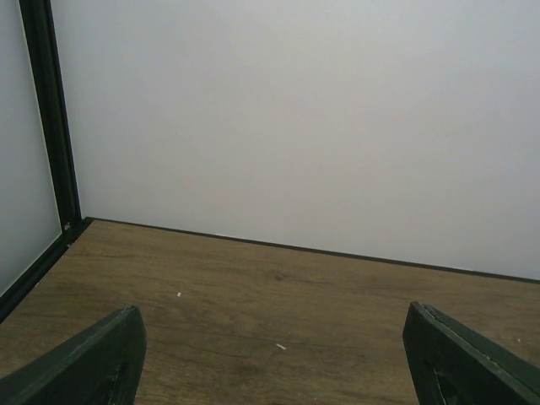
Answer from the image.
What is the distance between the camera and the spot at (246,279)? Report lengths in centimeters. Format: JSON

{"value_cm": 59.0}

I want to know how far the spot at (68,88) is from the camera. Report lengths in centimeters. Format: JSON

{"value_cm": 57.4}

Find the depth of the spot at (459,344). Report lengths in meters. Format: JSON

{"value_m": 0.068}

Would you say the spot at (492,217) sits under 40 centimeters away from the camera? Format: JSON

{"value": false}

